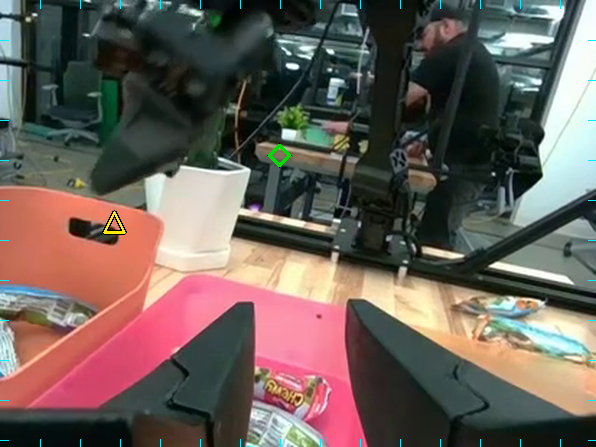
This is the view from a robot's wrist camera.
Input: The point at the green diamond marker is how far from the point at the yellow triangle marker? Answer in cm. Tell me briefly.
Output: About 170.5 cm apart.
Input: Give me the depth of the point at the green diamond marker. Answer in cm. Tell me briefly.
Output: 212.2 cm.
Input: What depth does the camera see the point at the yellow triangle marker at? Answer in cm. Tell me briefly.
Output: Estimated at 44.7 cm.
